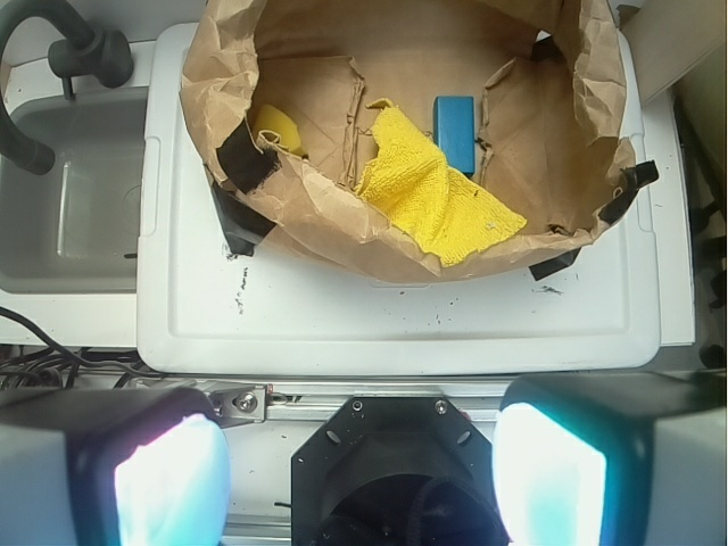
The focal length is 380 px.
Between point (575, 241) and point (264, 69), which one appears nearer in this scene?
point (575, 241)

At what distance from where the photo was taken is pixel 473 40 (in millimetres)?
295

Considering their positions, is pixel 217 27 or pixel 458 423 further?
pixel 458 423

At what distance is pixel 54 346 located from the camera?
0.303 metres

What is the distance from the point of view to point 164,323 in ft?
0.954

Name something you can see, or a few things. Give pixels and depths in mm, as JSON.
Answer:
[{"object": "grey sink", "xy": [68, 192], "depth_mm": 348}, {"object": "yellow cloth", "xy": [431, 192], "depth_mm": 258}, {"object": "black faucet", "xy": [68, 52], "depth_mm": 283}, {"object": "blue block", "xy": [455, 132], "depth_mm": 284}]

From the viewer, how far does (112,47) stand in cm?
29.2

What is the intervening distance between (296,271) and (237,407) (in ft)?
0.372

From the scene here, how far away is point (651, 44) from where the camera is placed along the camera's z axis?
273mm

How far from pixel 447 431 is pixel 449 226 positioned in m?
0.144

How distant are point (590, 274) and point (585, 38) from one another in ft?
0.558

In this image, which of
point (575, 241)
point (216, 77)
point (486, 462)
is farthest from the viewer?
point (486, 462)

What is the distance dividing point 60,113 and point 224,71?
24.4 centimetres

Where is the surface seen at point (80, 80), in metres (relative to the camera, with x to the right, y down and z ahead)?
(-0.247, -0.184, 0.324)

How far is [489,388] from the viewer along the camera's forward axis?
27.6cm

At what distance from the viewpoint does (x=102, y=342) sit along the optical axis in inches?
11.83

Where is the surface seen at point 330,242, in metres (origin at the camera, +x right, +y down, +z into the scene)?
(-0.008, -0.017, 0.185)

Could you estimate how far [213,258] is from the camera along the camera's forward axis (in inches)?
11.62
